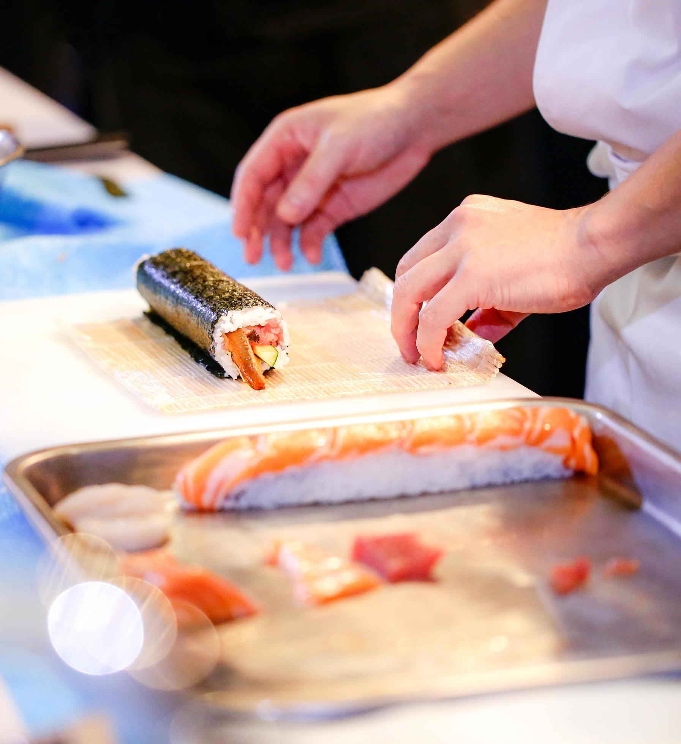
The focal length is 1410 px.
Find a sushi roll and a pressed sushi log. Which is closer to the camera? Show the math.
Sushi roll: at (215, 313), depth ≈ 101.7 cm
Pressed sushi log: at (386, 460), depth ≈ 81.8 cm
Depths: 81.8 < 101.7
Closer: pressed sushi log
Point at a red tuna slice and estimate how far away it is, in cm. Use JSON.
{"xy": [397, 557], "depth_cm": 73.1}
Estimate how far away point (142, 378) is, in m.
1.00
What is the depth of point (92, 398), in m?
0.98
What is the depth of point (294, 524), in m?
0.78
